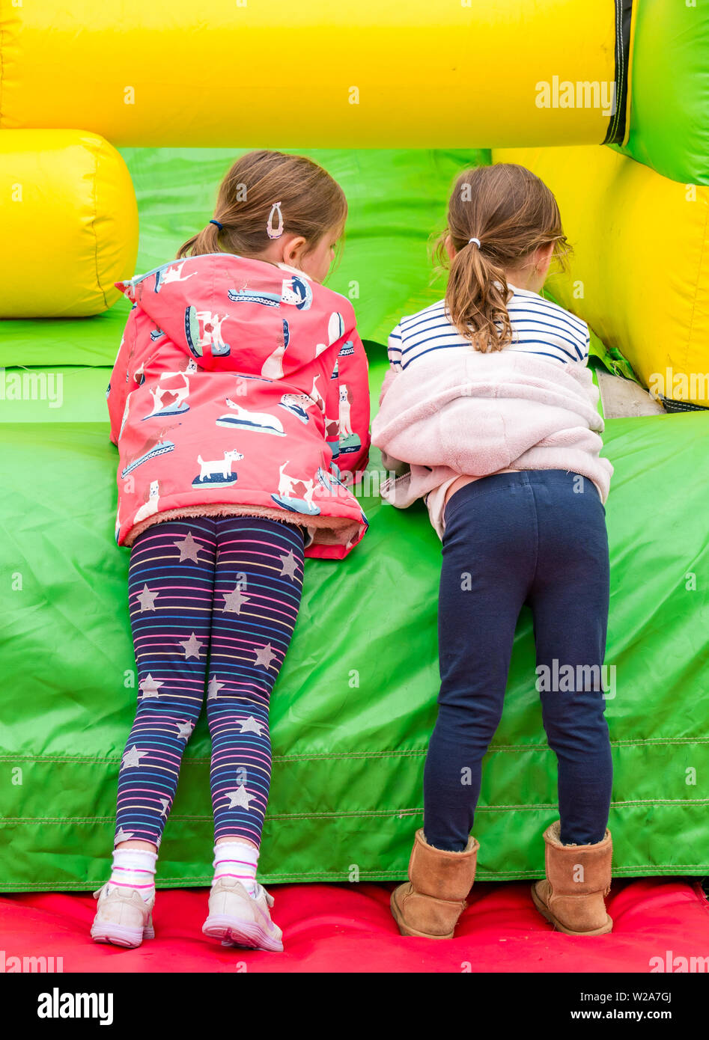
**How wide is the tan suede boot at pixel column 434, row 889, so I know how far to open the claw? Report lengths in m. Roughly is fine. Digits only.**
0.1

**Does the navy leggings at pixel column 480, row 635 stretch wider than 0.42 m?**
no

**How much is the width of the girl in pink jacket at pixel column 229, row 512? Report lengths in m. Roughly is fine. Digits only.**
0.3

